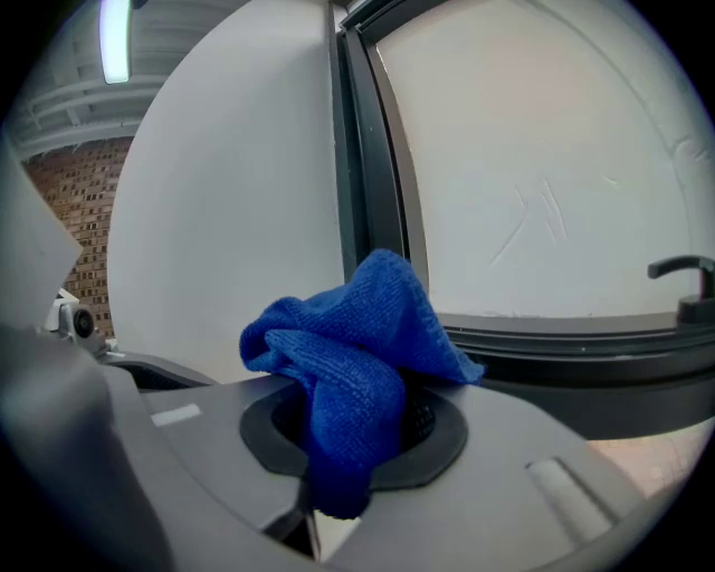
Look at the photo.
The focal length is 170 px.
The z-distance from the camera to the surface at (454, 380) is 7 centimetres.
Comparing the surface at (431, 263) with the blue cloth seen at (350, 360), the object at greater depth is the surface at (431, 263).
The estimated depth of the surface at (377, 428) from the camera is 6 centimetres.
Going straight from the surface at (249, 228) to the surface at (431, 263) covers 25 centimetres.
Comparing the surface at (450, 373) with the surface at (343, 174), the nearer to the camera is the surface at (450, 373).
The range from the camera to the surface at (249, 228) is 17 centimetres.
The camera sees the surface at (445, 209) at a depth of 21 centimetres.
